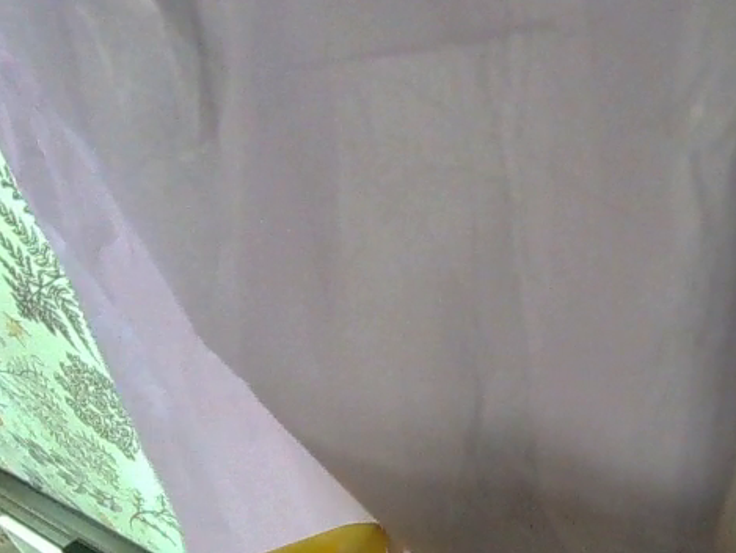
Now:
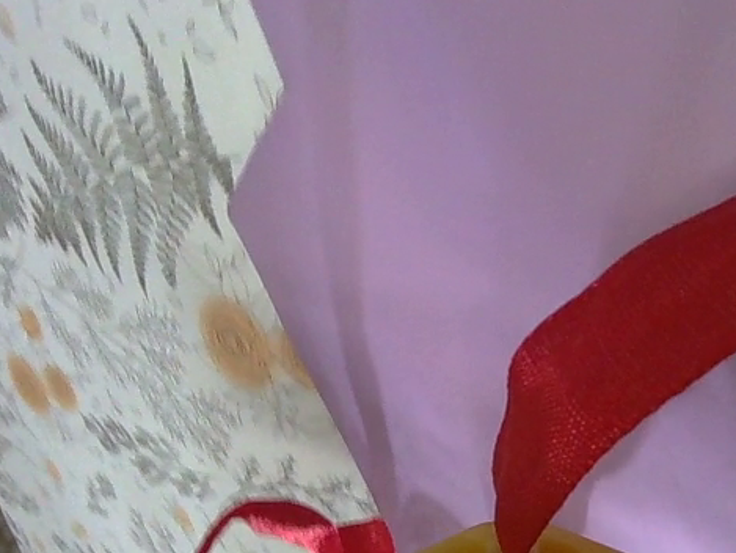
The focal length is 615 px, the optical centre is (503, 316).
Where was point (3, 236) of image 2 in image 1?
out of view
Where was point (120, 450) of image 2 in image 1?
out of view
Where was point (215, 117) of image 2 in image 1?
out of view
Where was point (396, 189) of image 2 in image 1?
out of view
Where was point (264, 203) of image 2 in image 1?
out of view
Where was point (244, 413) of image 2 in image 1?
out of view
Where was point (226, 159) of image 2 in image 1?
out of view
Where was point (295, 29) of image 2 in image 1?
out of view
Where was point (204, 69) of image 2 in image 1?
out of view
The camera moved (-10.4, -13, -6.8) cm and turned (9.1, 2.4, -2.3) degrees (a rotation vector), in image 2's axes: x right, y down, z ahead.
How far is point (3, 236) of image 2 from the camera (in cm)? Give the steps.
Match in image 1: out of view, so can't triangulate
Estimated depth ≈ 31.2 cm
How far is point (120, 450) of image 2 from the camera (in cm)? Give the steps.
Match in image 1: out of view, so can't triangulate
Estimated depth ≈ 33.4 cm
